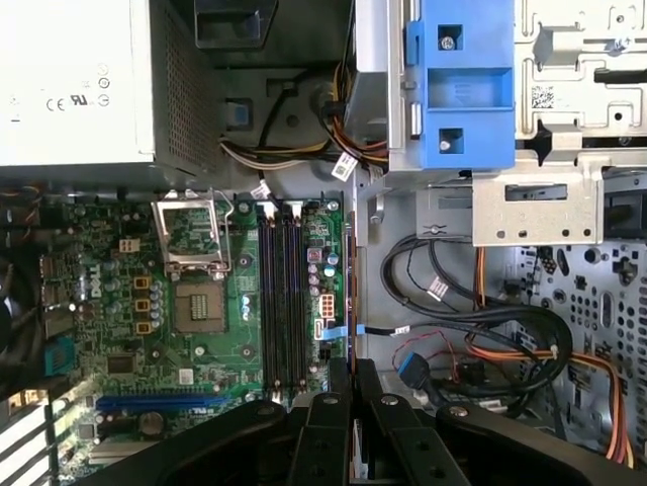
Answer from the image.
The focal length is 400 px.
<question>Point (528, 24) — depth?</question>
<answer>That's 0.177 meters.</answer>
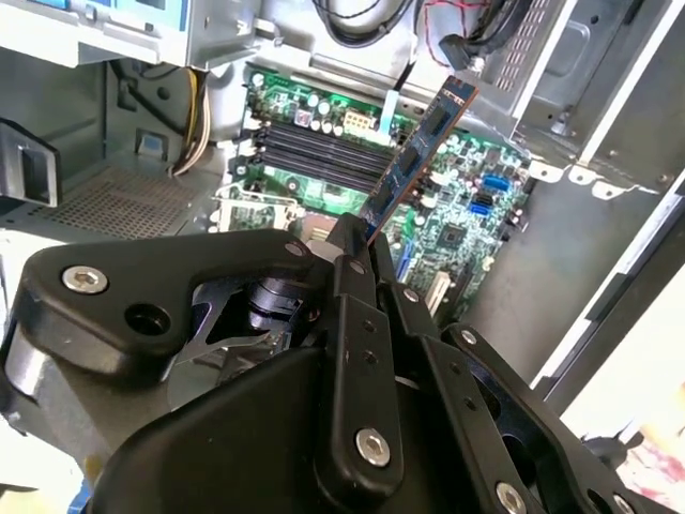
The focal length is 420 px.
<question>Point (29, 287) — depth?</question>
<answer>That's 0.065 meters.</answer>
